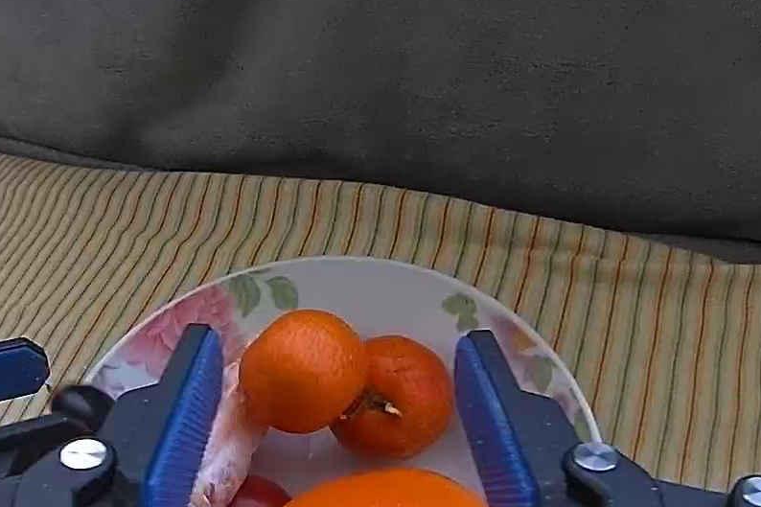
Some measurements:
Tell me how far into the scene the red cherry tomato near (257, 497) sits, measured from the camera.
15.6 cm
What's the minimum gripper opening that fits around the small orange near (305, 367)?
3.7 cm
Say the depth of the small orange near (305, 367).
15.1 cm
